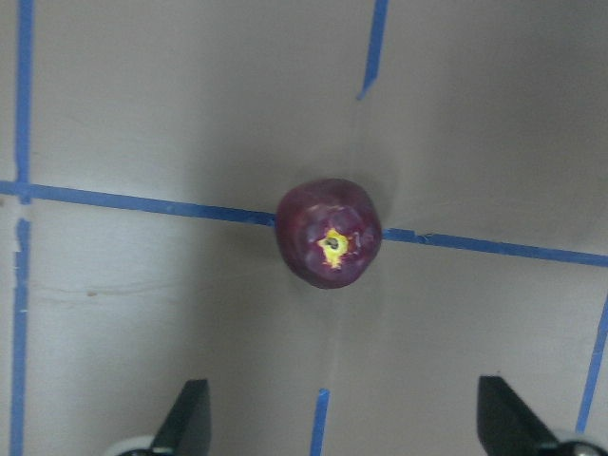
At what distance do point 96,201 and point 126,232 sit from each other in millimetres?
32

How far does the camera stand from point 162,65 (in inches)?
13.05

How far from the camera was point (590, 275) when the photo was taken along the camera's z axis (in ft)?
1.305

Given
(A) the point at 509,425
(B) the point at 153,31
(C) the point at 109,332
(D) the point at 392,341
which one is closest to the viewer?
(A) the point at 509,425

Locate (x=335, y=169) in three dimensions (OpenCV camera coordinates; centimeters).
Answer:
(2.4, -4.9, 35.8)

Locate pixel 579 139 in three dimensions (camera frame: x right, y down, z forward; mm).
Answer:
(234, -78, 377)

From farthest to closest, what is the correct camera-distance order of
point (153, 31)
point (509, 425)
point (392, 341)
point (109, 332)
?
point (392, 341) > point (109, 332) > point (153, 31) > point (509, 425)

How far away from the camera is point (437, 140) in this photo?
14.31 inches

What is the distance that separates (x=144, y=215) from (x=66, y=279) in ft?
0.264

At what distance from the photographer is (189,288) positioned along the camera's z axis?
0.358m

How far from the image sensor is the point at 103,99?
1.083 ft

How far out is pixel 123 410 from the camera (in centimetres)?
36.7

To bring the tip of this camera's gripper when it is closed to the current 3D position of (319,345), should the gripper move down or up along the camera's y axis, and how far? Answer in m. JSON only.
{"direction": "down", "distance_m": 0.042}

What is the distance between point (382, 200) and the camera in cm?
36.6

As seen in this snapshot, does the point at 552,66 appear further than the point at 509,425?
Yes

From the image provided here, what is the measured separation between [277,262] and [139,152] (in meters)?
0.138

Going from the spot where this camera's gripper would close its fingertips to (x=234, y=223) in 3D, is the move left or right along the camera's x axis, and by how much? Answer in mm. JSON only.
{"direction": "left", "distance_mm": 71}

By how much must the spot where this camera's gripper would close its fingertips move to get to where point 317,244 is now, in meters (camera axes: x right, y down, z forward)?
(-0.005, -0.048, 0.127)

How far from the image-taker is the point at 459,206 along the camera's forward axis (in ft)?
1.226

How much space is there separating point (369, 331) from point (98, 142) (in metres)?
0.266

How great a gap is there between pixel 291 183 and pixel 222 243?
7.3 cm

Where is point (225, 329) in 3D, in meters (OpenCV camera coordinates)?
(-0.067, 0.083, 0.367)

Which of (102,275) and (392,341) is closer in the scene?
(102,275)

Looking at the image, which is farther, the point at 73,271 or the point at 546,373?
the point at 546,373

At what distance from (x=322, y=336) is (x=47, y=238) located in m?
0.233

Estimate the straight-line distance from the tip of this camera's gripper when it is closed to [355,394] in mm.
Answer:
247

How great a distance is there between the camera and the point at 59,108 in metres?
0.328
